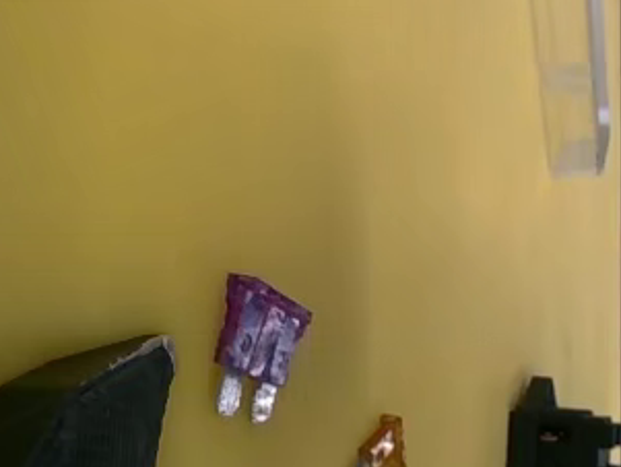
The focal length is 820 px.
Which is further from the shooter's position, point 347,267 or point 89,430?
point 347,267

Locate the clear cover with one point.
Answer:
(572, 48)

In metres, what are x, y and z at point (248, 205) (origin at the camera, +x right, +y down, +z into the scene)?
(-0.009, -0.004, 0.120)

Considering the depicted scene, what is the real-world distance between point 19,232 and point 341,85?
77 mm

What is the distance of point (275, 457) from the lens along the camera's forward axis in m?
0.125

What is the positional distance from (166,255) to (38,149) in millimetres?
23

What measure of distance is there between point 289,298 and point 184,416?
31 millimetres

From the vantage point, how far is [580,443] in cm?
25.1

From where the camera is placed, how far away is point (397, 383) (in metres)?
0.171

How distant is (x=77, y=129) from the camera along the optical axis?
0.091m

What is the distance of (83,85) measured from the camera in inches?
3.62

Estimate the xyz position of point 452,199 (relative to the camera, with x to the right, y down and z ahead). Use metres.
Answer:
(0.036, -0.008, 0.207)

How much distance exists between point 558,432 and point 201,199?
19.0 cm

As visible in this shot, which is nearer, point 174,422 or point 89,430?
point 89,430

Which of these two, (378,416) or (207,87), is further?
(378,416)

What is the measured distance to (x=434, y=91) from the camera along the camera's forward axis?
0.634 feet

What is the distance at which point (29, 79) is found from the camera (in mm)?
85

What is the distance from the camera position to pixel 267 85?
0.410 ft
